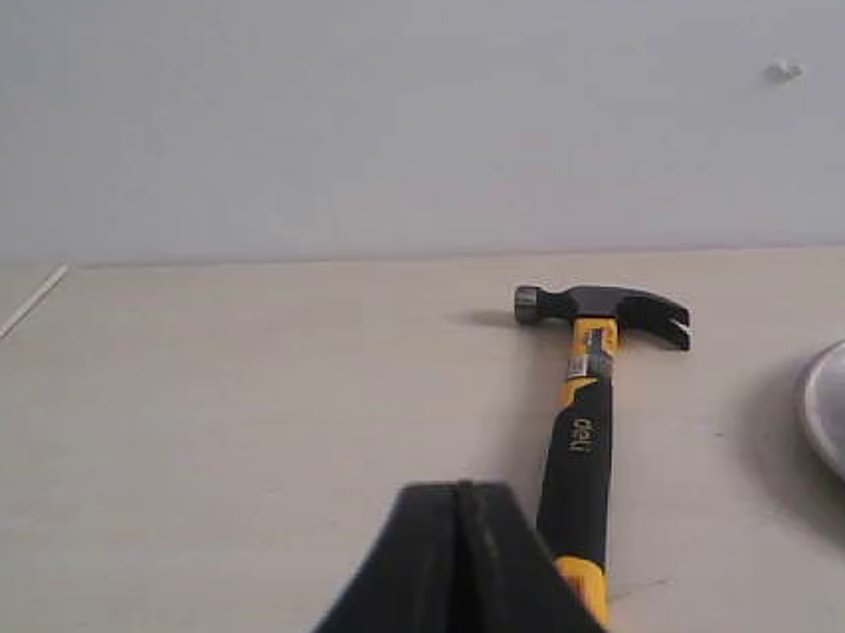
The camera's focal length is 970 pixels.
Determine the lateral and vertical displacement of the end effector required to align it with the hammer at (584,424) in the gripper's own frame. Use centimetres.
right: 6.0 cm, down: 14.5 cm

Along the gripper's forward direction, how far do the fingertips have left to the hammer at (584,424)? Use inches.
12.0 in

